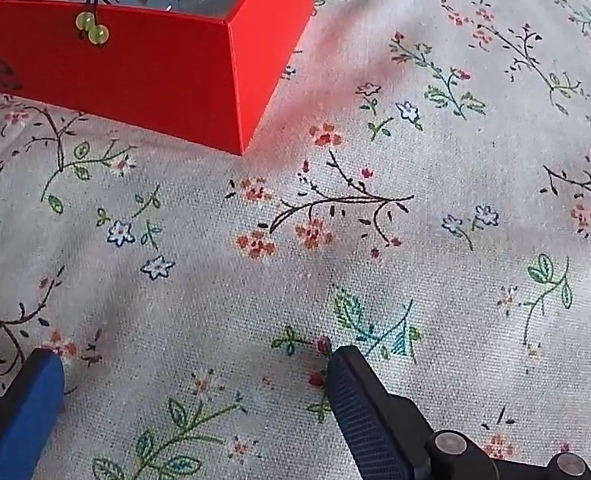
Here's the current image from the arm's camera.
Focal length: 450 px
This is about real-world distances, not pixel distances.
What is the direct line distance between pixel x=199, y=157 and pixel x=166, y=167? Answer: Roughly 11 mm.
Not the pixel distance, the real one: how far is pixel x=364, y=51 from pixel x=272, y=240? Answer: 95 mm
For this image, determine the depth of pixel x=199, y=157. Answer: Around 146 mm.
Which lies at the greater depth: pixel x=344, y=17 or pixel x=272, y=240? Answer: pixel x=344, y=17
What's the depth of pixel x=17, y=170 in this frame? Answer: Around 138 mm.
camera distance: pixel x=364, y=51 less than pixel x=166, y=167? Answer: nope
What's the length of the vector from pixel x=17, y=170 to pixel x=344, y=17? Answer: 153 mm or so.
